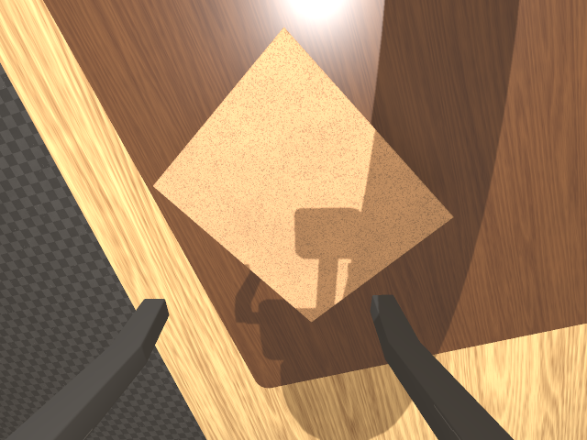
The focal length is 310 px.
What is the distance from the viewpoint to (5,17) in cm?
28.9

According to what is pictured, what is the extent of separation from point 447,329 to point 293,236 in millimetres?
239

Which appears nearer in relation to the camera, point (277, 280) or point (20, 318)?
point (277, 280)

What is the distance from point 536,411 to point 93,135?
2.120ft

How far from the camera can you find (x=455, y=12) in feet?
0.849

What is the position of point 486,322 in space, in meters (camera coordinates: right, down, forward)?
(0.230, 0.122, 0.372)

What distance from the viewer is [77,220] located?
113.1 centimetres

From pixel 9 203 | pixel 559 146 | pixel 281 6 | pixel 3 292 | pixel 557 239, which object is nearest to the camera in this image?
pixel 281 6

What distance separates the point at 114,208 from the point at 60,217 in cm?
100.8

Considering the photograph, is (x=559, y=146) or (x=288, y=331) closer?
(x=559, y=146)

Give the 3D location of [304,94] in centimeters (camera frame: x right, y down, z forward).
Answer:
(0.8, -9.7, 24.3)

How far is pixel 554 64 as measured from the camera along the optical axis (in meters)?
0.267

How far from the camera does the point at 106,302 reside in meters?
1.266

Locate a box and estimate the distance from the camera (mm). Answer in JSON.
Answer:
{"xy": [300, 183], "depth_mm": 270}

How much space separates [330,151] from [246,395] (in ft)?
1.256

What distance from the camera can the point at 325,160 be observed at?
0.261m

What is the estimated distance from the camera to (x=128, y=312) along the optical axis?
127.7 centimetres

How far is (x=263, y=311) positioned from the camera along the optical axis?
392mm
